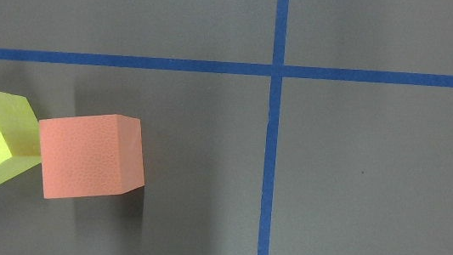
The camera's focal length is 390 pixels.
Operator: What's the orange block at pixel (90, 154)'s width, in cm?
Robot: 7.9 cm
